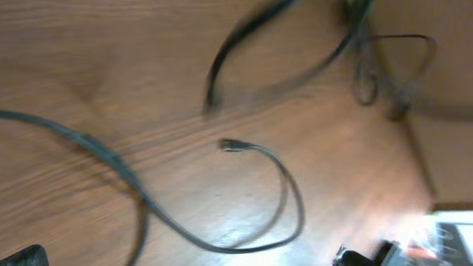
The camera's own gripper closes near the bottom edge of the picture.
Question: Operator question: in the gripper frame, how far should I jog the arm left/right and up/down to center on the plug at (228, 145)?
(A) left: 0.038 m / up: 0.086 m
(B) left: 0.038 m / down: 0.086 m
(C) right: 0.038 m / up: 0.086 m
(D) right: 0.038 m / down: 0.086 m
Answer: D

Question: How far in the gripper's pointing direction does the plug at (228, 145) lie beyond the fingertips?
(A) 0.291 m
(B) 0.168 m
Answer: A

